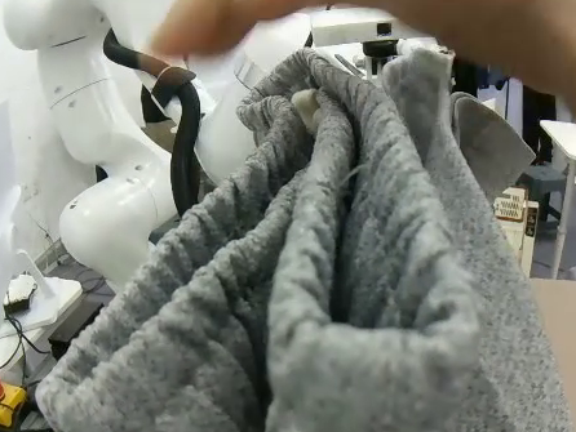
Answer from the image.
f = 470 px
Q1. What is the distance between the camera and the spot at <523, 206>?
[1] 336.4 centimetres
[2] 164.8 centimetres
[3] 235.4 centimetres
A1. 2

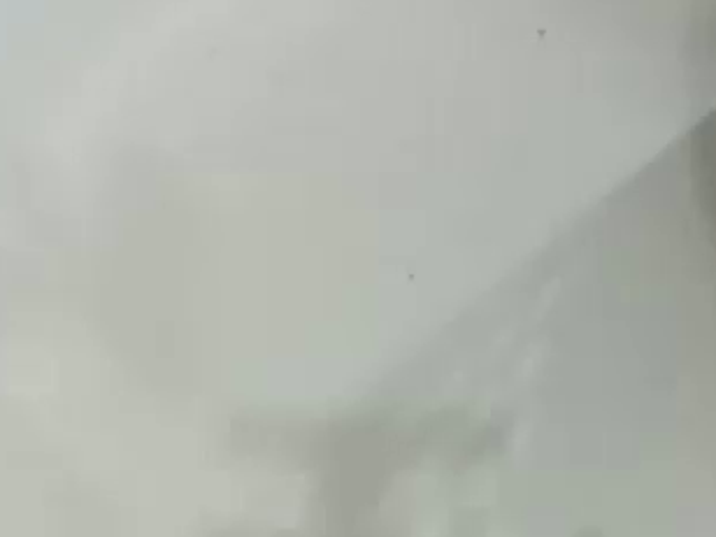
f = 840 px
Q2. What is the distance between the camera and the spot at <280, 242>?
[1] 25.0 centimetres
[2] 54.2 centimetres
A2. 1

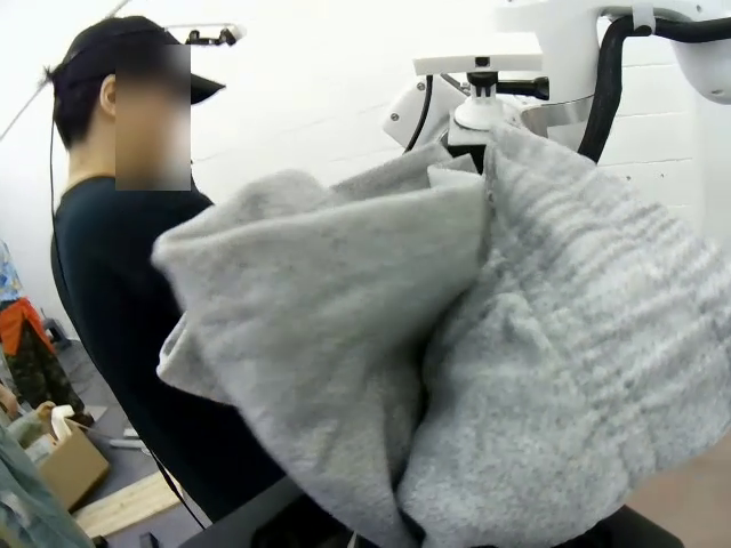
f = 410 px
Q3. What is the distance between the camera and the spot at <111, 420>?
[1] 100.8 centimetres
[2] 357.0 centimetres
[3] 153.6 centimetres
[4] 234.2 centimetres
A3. 4

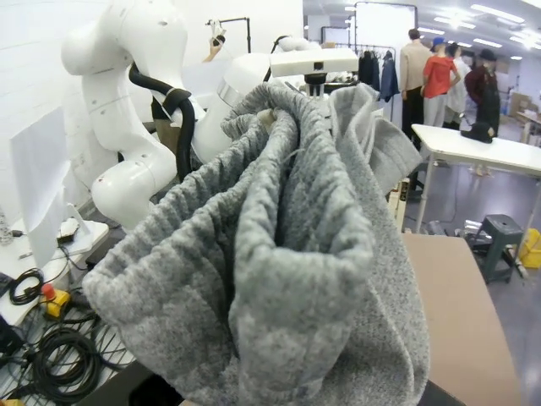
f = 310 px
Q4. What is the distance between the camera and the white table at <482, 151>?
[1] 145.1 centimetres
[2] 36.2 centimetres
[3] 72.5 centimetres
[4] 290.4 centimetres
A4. 1

